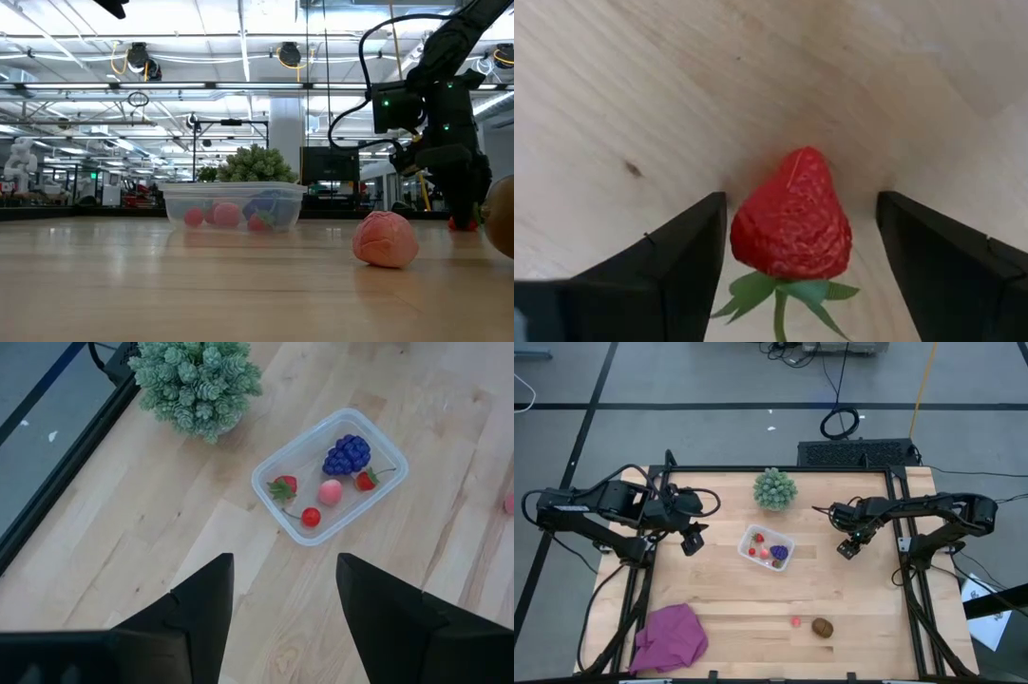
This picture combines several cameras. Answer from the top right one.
Right now, the strawberry near (792, 218) is 2.6 centimeters from the gripper tips.
